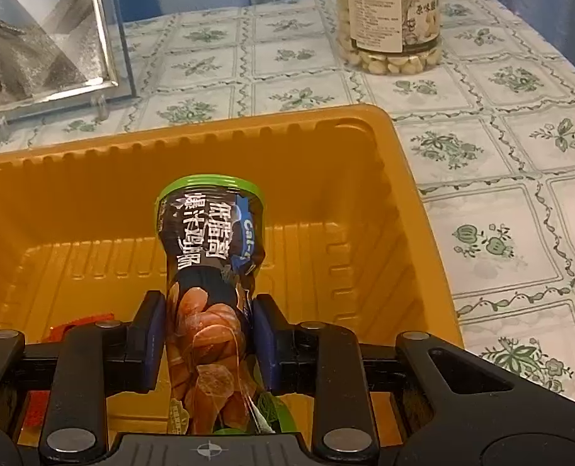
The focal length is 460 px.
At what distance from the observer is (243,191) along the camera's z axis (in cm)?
17.1

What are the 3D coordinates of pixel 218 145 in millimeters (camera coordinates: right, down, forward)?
(-38, -49, 259)

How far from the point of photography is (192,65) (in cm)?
45.8

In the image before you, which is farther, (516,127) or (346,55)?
(346,55)

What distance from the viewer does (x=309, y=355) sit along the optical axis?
100 millimetres

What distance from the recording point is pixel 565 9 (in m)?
0.670

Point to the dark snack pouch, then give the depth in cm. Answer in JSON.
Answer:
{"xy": [210, 260], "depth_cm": 14.8}

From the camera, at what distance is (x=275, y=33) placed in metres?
0.496

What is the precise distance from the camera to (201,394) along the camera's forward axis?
0.118 m

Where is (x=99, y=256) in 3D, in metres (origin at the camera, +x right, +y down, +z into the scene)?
(-0.120, 0.016, 0.286)

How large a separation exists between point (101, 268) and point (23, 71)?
0.241m

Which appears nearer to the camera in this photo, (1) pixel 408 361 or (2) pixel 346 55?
(1) pixel 408 361

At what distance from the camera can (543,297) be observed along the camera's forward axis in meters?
0.238

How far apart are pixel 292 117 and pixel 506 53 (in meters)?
0.295

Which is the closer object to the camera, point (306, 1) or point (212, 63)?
point (212, 63)

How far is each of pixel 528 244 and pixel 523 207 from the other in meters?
0.031

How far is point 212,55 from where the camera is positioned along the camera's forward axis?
1.541 feet

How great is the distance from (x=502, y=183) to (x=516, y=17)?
323 mm
